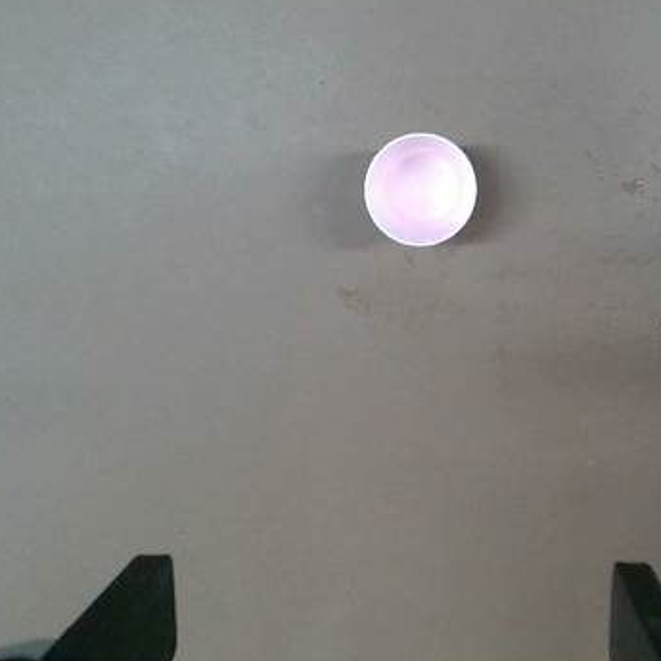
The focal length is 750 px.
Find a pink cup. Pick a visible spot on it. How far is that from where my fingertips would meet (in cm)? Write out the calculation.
Where the fingertips would meet: at (394, 603), depth ≈ 16.4 cm
Pink cup: at (420, 188), depth ≈ 57.5 cm
Forward = object depth - fingertip depth = 57.5 - 16.4 = 41.1 cm
Right of the fingertips ≈ -0.5 cm
Down from the fingertips ≈ -16.6 cm
Straight-line distance = √(forward² + right² + down²) = √(41.1² + (-0.5)² + (-16.6)²) = 44.3 cm
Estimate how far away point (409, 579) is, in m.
0.657
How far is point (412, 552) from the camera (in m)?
0.652
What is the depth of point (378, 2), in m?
0.561
